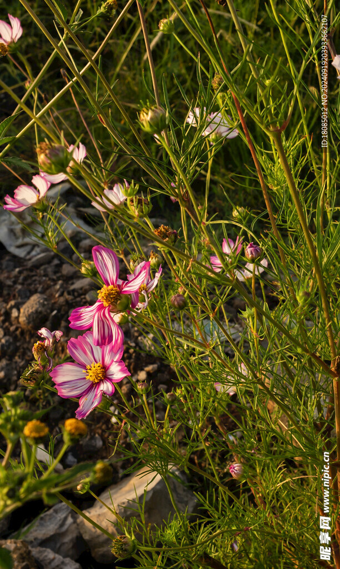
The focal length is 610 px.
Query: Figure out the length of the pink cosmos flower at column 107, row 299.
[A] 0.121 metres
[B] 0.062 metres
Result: B
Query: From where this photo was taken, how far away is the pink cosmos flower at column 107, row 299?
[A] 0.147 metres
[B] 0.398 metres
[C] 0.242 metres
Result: B
